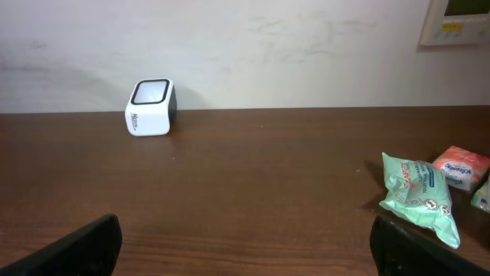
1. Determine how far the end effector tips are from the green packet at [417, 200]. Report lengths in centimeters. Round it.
Approximately 28 cm.
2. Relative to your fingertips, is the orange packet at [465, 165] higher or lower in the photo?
The orange packet at [465, 165] is higher in the photo.
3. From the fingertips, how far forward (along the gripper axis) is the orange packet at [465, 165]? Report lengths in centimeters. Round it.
Roughly 23 cm.
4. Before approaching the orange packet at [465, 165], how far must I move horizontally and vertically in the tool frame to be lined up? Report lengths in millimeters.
You'd move 312 mm to the right and 110 mm down.
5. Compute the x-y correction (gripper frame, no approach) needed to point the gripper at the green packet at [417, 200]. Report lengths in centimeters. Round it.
To line the gripper up with the green packet at [417, 200] in its own frame, it should move 20 cm to the right and 11 cm down.
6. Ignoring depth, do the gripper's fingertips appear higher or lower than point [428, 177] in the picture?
In the picture, the gripper's fingertips appear lower than point [428, 177].
